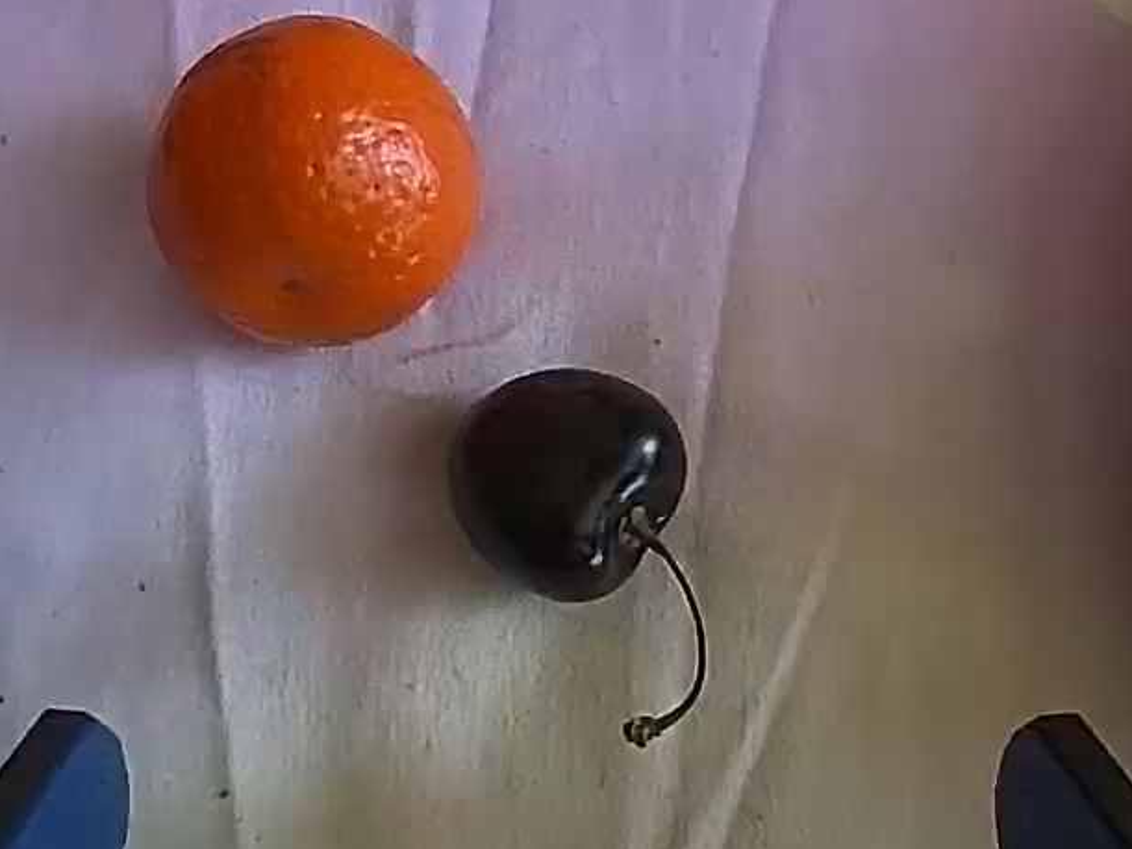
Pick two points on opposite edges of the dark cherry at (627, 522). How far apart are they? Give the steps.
Actual size ≈ 2.2 cm
Edge pixels: (538, 594), (687, 475)
Apparent size = √((687 − 538)² + (594 − 475)²) = 191 px
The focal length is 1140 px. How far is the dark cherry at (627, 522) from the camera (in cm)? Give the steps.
Depth = focal length × actual size / apparent size = 1140 × 2.2 / 191 = 13.1 cm
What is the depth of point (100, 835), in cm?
10.4
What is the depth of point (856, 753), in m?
0.138
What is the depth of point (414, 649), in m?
0.137
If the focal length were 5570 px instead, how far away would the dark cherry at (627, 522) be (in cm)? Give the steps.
Depth = focal length × actual size / apparent size = 5570 × 2.2 / 191 = 64.2 cm
